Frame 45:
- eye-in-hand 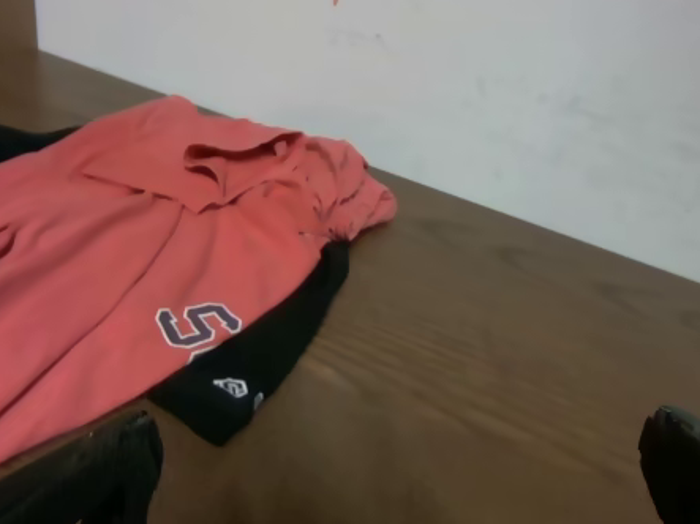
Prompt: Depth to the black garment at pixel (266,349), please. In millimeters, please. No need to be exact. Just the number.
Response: 328

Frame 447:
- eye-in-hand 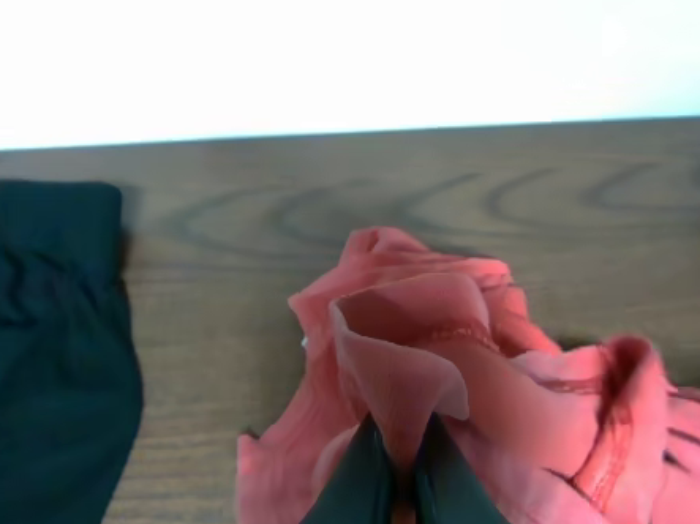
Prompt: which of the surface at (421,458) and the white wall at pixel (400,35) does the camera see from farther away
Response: white wall at pixel (400,35)

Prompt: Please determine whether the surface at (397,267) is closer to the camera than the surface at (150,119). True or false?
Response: true

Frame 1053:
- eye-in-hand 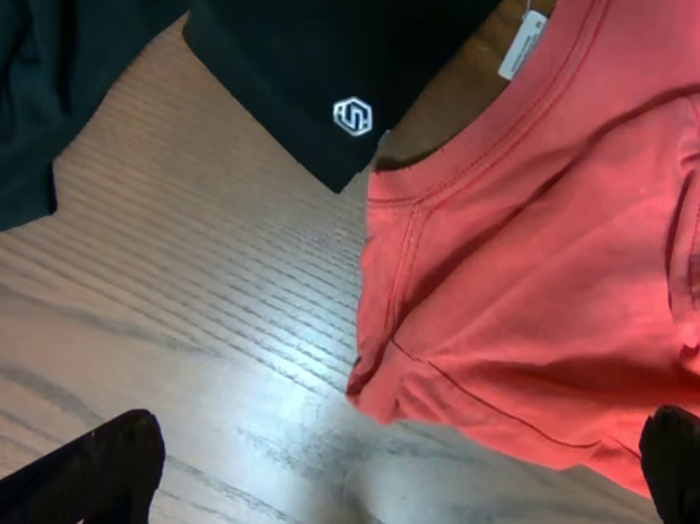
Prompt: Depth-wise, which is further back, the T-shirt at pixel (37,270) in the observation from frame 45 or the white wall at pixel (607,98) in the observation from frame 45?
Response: white wall

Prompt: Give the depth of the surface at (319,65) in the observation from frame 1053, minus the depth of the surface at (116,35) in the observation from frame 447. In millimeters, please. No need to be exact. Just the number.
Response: -181

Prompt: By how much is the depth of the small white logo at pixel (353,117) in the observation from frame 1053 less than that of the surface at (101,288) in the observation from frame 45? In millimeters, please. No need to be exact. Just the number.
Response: 78

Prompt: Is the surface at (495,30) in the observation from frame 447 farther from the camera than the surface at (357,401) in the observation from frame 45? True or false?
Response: true

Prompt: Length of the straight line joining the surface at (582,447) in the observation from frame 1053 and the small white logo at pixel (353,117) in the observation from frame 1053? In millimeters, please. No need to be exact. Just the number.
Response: 198

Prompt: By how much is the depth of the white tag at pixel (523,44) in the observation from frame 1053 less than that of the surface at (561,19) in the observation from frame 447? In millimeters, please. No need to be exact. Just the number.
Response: 200

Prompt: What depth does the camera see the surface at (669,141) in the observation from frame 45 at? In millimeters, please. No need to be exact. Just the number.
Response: 518

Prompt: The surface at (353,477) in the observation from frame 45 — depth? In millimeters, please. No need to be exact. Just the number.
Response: 276

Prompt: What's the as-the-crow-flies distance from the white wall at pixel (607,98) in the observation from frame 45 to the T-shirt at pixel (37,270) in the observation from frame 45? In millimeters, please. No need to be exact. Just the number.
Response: 525

